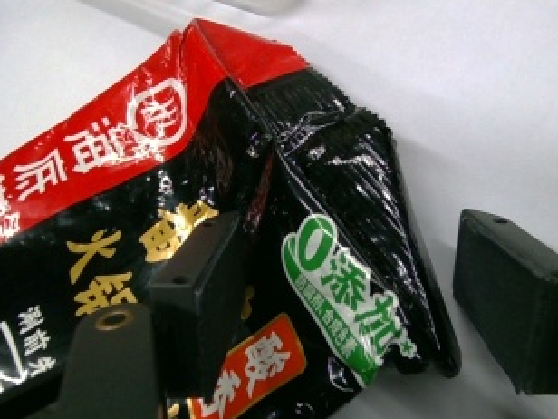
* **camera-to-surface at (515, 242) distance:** 7.2 centimeters.
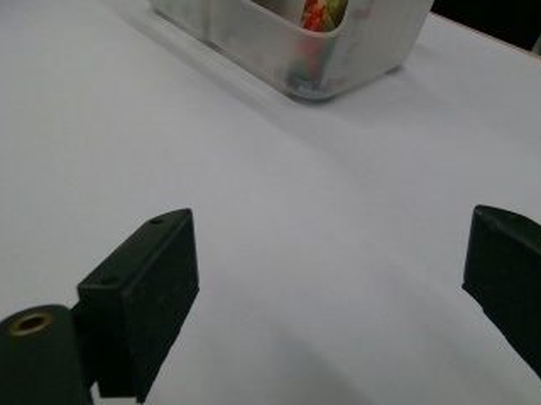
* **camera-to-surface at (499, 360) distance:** 13.8 centimeters.
